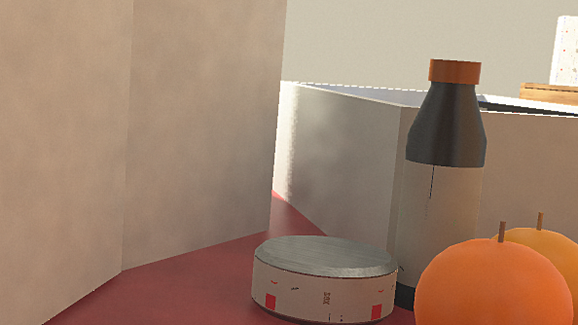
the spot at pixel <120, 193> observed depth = 19.0in
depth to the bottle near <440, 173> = 18.3in
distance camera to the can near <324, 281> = 16.8in
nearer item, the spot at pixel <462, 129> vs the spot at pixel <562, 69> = the spot at pixel <462, 129>
